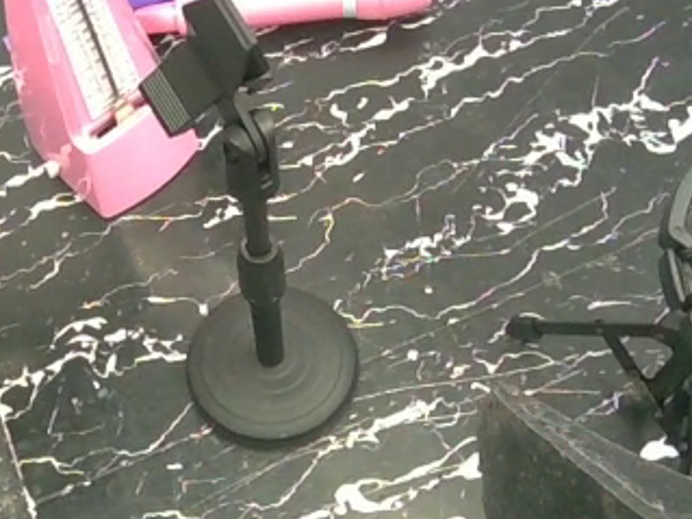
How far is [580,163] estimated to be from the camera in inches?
24.95

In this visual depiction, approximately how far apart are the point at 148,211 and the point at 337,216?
0.135 metres

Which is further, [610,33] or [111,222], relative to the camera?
[610,33]

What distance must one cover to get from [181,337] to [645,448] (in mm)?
294

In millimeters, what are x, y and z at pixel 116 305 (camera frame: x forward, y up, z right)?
(566, -31, -157)

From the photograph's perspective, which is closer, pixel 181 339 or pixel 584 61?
pixel 181 339

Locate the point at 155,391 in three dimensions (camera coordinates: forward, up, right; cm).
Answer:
(53.4, -8.5, -12.3)

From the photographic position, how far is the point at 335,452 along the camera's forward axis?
51.8 centimetres

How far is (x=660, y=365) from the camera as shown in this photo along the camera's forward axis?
550 millimetres

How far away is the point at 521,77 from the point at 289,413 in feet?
1.064

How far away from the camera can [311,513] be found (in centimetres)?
49.8

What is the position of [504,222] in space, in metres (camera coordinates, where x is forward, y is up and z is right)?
(0.607, 0.025, 0.107)

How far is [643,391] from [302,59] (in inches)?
13.78

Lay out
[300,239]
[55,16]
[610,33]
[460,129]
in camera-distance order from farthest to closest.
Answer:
[610,33], [460,129], [300,239], [55,16]

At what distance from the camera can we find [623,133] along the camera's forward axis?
25.52 inches

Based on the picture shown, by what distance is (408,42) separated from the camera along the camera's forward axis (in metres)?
0.691

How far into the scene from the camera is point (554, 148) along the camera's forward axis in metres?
0.640

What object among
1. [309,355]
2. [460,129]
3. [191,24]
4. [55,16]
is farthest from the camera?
[460,129]

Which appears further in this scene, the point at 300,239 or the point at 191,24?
the point at 300,239

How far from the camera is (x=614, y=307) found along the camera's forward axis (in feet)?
1.886

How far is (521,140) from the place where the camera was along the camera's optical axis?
644mm

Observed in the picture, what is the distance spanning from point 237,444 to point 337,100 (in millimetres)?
280

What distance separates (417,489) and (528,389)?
9.6 centimetres
